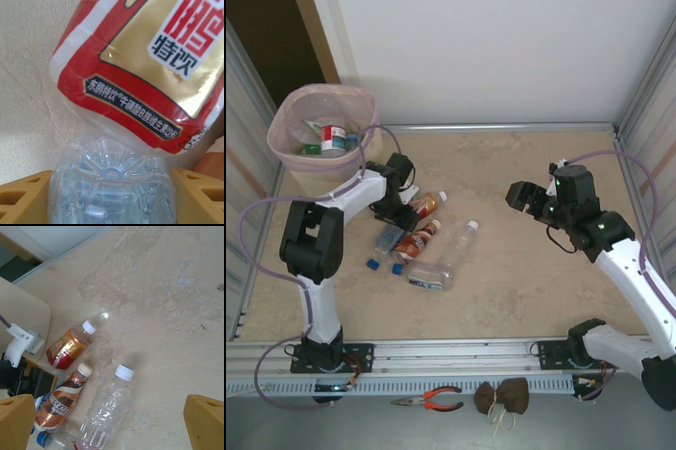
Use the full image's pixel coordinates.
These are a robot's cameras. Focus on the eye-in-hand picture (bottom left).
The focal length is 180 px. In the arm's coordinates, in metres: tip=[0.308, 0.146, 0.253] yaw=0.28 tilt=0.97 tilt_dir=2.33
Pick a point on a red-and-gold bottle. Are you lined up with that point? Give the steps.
Red-and-gold bottle: at (69, 347)
Spot straight below the gripper: (198, 403)
Error right in the picture ≈ -0.230 m
Error up in the picture ≈ 0.116 m
Picture right, in the arm's axes = (cos(yaw), sin(yaw)) = (cos(0.28), sin(0.28)) = (0.961, 0.276)
Picture up, in the arm's axes = (-sin(yaw), cos(yaw)) = (-0.276, 0.961)
Move = error right × picture right + error up × picture up = -0.230 × (0.961, 0.276) + 0.116 × (-0.276, 0.961) = (-0.253, 0.048) m
New position = tip + move = (0.308, 0.146) + (-0.253, 0.048) = (0.055, 0.194) m
Length of the move = √((-0.253)² + 0.048²) = 0.258 m
Lined up (within 0.02 m)? 0.258 ≥ 0.02, so no
